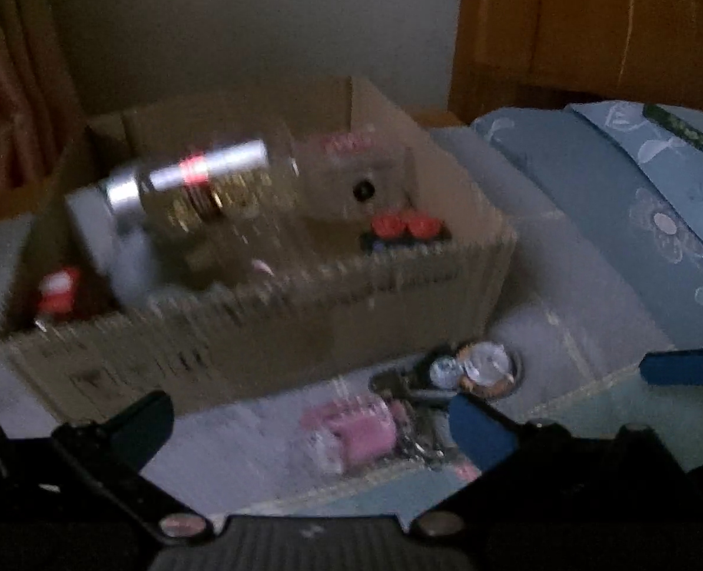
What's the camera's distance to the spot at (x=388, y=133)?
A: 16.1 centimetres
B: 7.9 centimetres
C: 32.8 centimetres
C: 32.8 centimetres

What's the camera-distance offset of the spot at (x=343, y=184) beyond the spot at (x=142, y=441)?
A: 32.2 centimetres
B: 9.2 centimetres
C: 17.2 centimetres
C: 17.2 centimetres

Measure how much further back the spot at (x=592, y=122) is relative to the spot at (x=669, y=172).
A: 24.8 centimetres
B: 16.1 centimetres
B: 16.1 centimetres

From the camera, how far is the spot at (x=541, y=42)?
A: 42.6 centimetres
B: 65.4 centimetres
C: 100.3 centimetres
B: 65.4 centimetres

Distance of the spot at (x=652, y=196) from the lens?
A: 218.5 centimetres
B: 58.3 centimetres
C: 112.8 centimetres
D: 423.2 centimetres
B: 58.3 centimetres

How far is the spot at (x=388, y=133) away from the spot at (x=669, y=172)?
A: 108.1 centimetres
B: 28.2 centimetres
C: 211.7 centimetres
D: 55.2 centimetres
D: 55.2 centimetres

